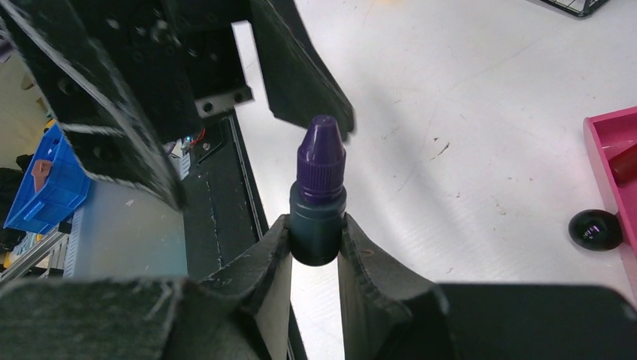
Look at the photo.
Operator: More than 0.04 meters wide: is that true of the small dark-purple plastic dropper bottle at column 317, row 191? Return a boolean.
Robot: false
